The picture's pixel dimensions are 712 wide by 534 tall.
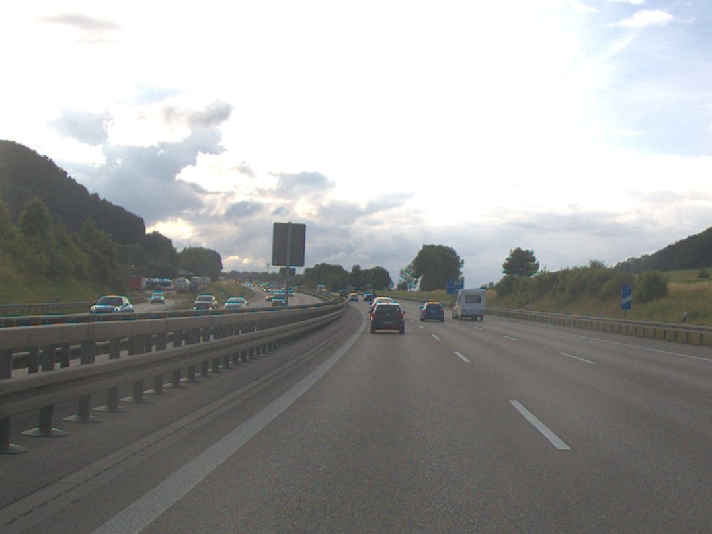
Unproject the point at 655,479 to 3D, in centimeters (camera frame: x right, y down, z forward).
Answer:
(263, 179, 935)

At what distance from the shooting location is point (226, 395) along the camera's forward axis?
17.3m

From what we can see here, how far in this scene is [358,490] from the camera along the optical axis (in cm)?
896

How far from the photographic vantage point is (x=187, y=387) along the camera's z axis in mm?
18484

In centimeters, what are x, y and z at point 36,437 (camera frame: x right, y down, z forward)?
(-330, 169, 1153)

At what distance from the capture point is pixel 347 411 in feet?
50.2

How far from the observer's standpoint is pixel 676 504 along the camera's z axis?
26.8ft

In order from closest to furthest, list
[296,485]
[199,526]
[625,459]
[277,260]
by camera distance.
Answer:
[199,526] < [296,485] < [625,459] < [277,260]

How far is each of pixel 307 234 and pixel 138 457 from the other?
32.7 metres

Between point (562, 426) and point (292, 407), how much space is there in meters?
4.23

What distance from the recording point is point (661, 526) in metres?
7.45

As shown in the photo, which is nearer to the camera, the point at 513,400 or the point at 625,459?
the point at 625,459

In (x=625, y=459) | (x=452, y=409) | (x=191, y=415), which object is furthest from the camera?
(x=452, y=409)

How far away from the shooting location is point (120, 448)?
36.4ft

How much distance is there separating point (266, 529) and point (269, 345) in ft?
76.8

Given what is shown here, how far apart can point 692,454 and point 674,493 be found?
2.35 m

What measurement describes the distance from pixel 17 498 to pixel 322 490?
2310mm

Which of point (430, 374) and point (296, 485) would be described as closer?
point (296, 485)

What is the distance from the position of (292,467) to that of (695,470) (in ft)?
12.2

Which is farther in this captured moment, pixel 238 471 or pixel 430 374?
pixel 430 374

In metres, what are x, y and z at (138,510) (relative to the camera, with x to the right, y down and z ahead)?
(-1.56, 1.67, 7.93)

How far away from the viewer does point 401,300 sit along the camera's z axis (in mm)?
51441

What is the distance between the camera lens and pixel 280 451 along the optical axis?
36.3ft
